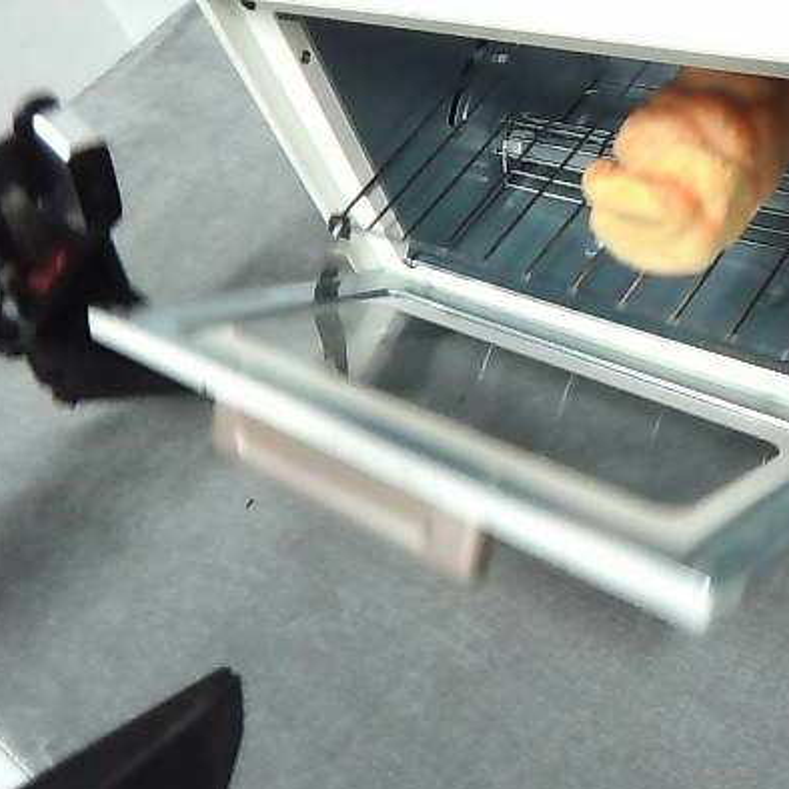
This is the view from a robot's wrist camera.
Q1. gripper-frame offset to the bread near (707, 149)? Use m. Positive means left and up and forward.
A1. -0.069, 0.064, 0.245

